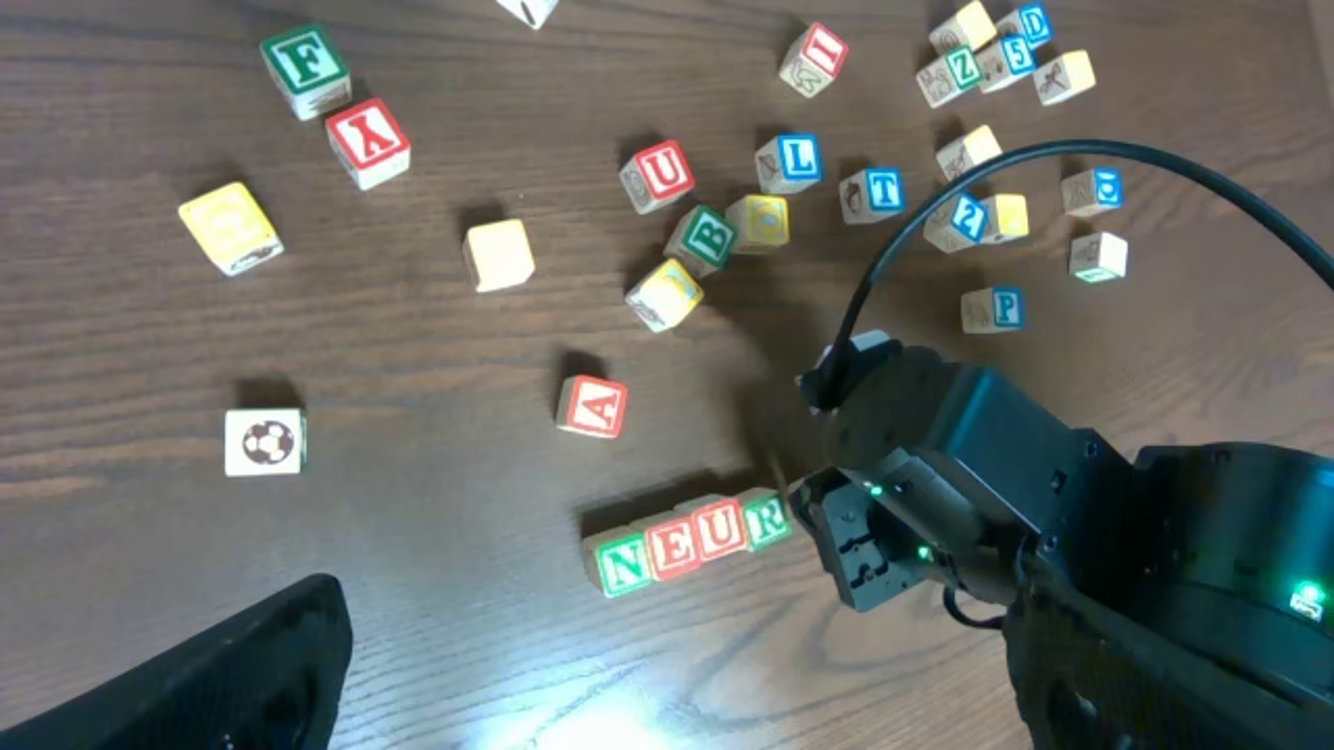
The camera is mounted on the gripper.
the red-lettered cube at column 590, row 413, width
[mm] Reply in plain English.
Around 35 millimeters across.
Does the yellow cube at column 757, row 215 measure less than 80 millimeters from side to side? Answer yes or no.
yes
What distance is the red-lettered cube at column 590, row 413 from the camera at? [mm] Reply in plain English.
374 millimeters, roughly.
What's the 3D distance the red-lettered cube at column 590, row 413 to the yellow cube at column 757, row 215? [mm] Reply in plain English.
About 163 millimeters, straight-line.
